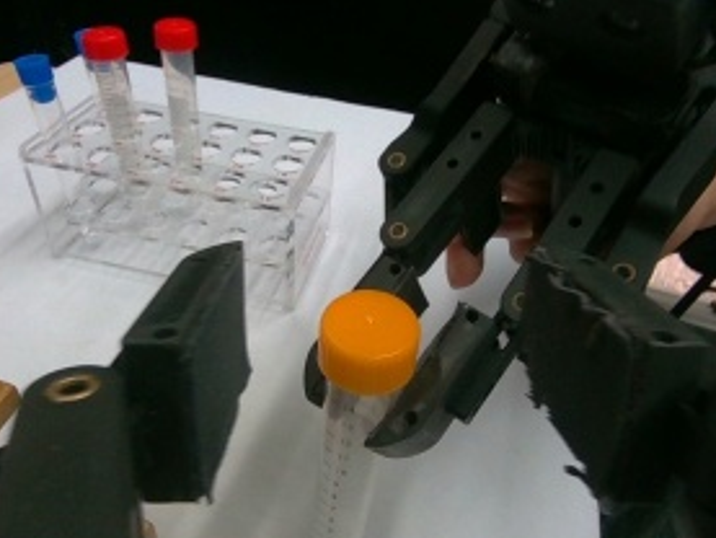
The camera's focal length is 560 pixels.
### Out of the surface at (45, 342) and the surface at (34, 213), which is closer in?
The surface at (45, 342)

### Which is nearer to the camera, would you say: the surface at (613, 492) or the surface at (443, 474)?
The surface at (613, 492)

### Please report the distance between the lens and the surface at (272, 177). (in centimetres)
29.4 cm

